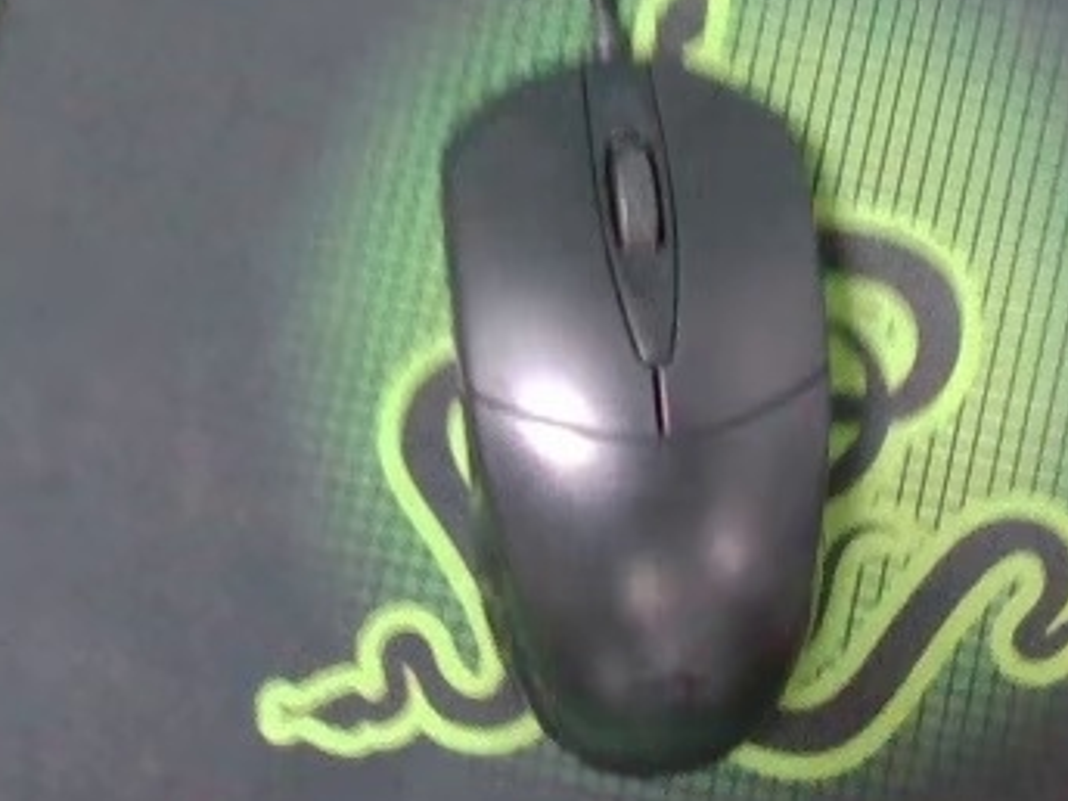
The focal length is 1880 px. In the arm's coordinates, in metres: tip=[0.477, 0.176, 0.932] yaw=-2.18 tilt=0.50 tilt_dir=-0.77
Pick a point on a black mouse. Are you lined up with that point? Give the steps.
Black mouse: at (625, 197)
Going straight down, the gripper lands at: (393, 493)
Error right in the image ≈ 0.034 m
Error up in the image ≈ 0.047 m
Image right, in the arm's axes = (cos(yaw), sin(yaw)) = (cos(-2.18), sin(-2.18)) = (-0.572, -0.820)
Image up, in the arm's axes = (-sin(yaw), cos(yaw)) = (0.820, -0.572)
Move = error right · image right + error up · image up = 0.034 · (-0.572, -0.820) + 0.047 · (0.820, -0.572) = (0.019, -0.055) m
Target = tip + move = (0.477, 0.176) + (0.019, -0.055) = (0.496, 0.121) m
Distance to move = √(0.019² + (-0.055)²) = 0.058 m
Lined up (within 0.02 m)? 0.058 ≥ 0.02, so no
